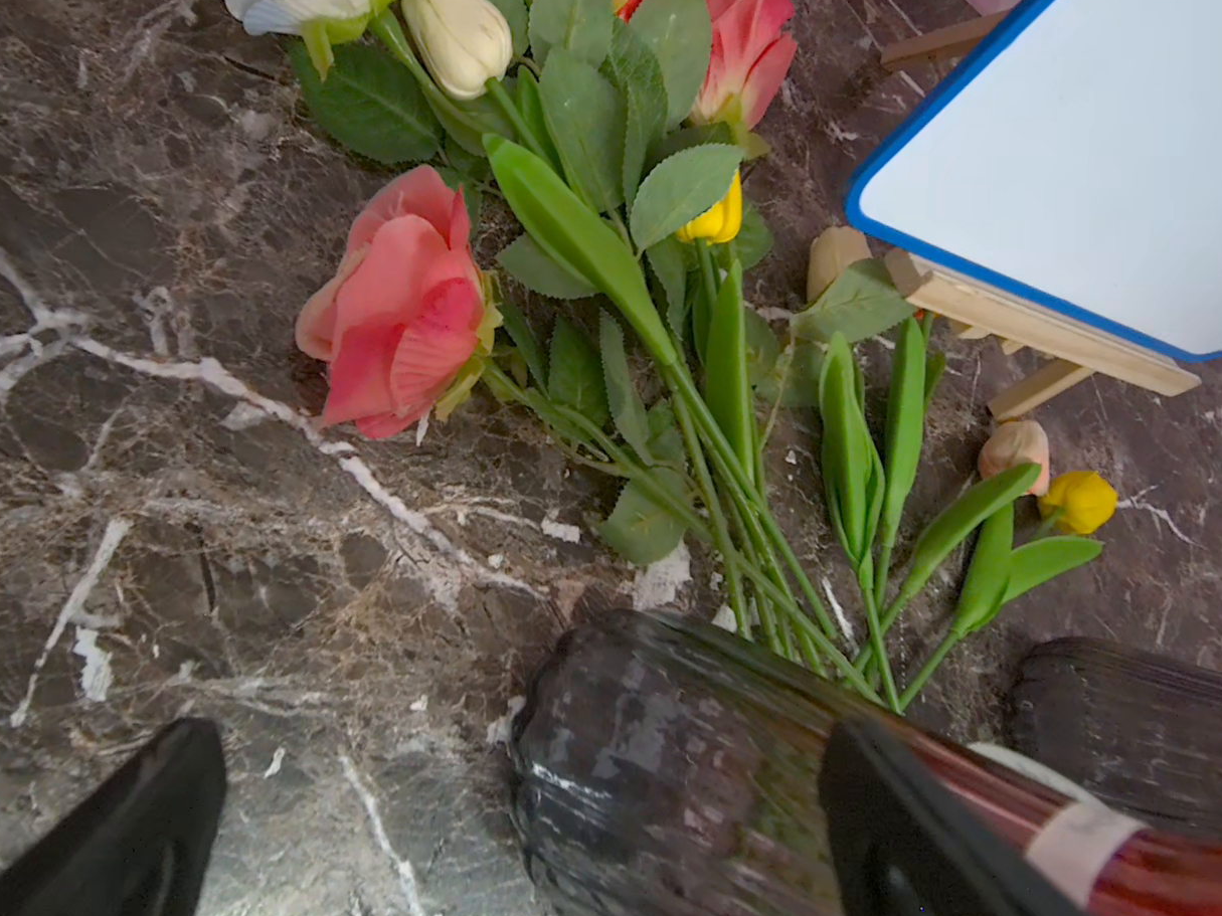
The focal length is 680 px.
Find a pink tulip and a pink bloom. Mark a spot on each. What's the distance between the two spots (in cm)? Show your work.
Pink tulip: pixel (753, 52), depth ≈ 29.7 cm
Pink bloom: pixel (391, 320), depth ≈ 20.4 cm
Offset across the image ≈ 18.3 cm
Depth offset = 29.7 - 20.4 = 9.3 cm
Distance = √(offset across the image² + depth offset²) = √(18.3² + 9.3²) = 20.5 cm
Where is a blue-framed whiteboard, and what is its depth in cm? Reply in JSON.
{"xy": [1216, 132], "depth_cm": 24.2}
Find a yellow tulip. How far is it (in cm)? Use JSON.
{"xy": [1081, 501], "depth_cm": 41.3}
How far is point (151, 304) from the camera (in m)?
0.215
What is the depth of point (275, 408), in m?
0.227
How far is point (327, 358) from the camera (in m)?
0.219
